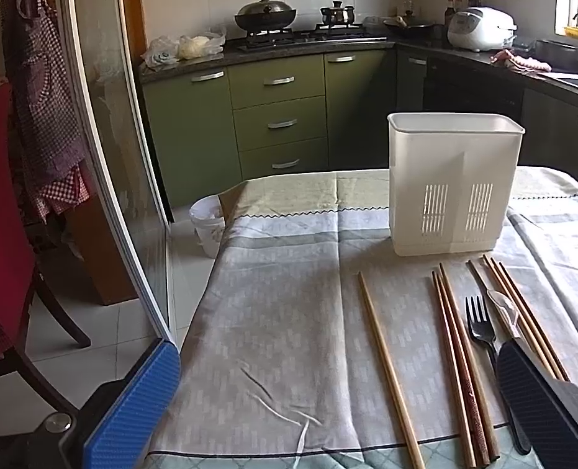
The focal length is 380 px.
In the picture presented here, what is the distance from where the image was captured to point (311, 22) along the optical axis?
6.856ft

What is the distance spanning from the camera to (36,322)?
1.429 metres

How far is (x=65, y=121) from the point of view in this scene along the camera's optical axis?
99.1 cm

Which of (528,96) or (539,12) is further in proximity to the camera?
(539,12)

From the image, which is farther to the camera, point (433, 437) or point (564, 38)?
point (564, 38)

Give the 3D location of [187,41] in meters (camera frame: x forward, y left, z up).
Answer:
(1.666, 0.521, 0.937)

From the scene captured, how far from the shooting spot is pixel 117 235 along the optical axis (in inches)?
36.77

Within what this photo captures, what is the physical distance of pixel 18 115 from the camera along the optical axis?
2.950ft

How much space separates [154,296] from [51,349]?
0.627m

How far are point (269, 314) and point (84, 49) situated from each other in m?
0.877

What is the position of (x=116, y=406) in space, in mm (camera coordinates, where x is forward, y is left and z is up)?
(80, 44, -41)

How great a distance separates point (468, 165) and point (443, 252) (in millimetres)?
119

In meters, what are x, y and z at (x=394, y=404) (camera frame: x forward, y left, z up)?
(0.281, -0.083, -0.140)

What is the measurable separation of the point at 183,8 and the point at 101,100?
1.279 meters

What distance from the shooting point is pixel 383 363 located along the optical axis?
31.7 centimetres

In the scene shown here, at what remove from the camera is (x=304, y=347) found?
34.5 cm

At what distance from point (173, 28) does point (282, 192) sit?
1.841 metres

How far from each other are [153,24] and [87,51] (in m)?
1.263

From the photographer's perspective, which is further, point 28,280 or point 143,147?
point 143,147

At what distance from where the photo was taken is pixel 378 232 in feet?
1.591

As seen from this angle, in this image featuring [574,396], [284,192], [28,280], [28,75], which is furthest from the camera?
[28,280]

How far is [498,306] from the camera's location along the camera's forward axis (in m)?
0.341

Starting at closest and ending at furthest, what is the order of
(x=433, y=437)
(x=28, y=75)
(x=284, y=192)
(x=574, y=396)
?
(x=574, y=396), (x=433, y=437), (x=284, y=192), (x=28, y=75)
